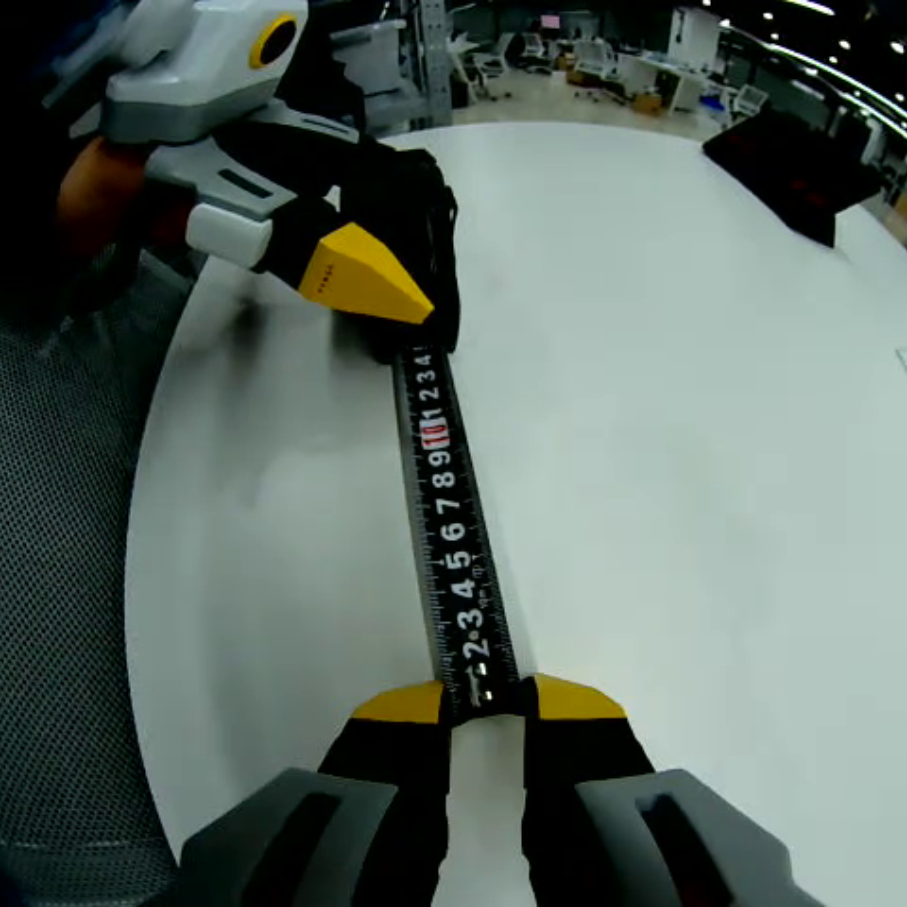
The estimated width of the black tape measure is 2.4 cm.
The black tape measure sits 11.4 cm from the camera.
